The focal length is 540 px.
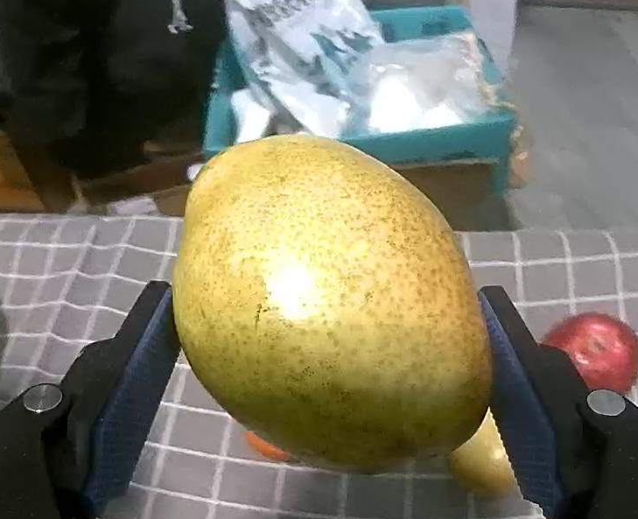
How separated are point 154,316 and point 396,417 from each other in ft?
0.153

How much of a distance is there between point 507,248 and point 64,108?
1.914 feet

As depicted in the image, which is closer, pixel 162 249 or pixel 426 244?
pixel 426 244

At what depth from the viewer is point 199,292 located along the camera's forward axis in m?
0.089

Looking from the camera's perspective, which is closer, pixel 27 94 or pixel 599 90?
pixel 27 94

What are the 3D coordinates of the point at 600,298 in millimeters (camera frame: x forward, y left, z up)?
(374, -214, -37)

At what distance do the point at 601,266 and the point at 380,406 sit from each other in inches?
14.29

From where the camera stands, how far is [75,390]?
78 millimetres

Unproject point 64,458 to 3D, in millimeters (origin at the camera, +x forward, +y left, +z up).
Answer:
(68, 36, -30)

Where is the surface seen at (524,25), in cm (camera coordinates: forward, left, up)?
(138.5, -60.6, 66.1)

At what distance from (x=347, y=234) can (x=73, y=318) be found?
1.235 feet

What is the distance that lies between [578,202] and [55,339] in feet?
2.941

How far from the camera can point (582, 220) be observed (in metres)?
0.904

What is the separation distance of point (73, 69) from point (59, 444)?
2.283 feet

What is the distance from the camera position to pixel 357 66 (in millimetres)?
586

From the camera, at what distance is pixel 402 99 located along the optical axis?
0.590m

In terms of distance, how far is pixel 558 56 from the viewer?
126.1cm

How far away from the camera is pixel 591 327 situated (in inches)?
12.21

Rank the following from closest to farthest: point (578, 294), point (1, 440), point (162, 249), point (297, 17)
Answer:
1. point (1, 440)
2. point (578, 294)
3. point (162, 249)
4. point (297, 17)

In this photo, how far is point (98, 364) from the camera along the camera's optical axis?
8.3cm

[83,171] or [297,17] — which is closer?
[297,17]

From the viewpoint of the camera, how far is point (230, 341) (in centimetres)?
8.5

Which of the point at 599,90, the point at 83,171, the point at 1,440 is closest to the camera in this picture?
the point at 1,440
